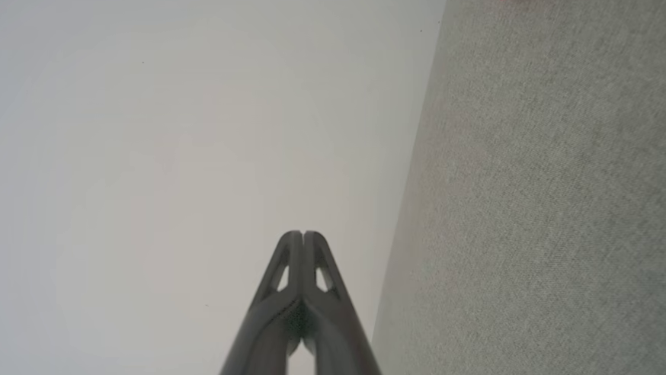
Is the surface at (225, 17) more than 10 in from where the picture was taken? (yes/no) Yes.
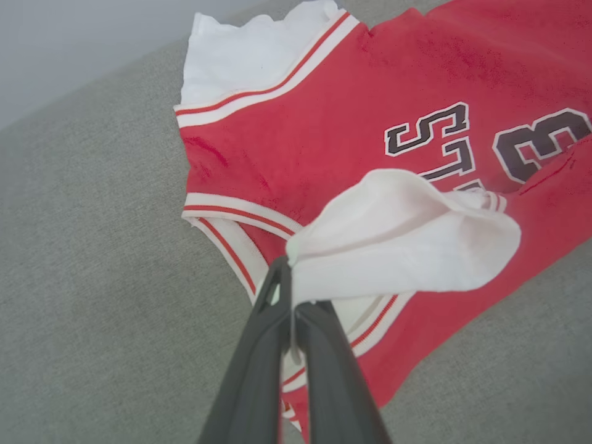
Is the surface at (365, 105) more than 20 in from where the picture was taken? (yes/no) No.
